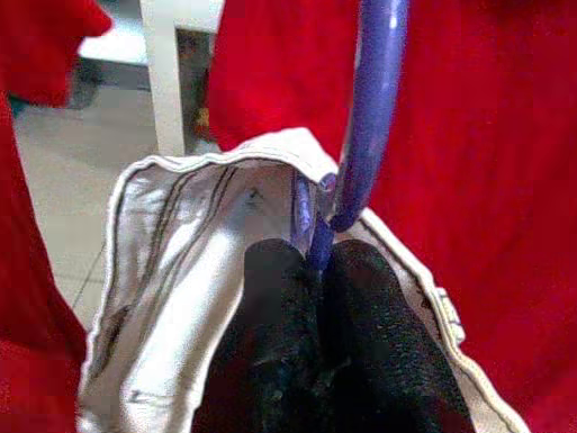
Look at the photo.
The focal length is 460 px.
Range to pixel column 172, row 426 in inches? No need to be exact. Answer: 6in
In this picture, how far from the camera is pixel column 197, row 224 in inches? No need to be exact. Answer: 6in
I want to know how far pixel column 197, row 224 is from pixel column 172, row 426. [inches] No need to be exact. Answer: 3in
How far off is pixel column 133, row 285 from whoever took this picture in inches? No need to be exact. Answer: 6in
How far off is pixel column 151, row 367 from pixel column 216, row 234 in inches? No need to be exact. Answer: 2in
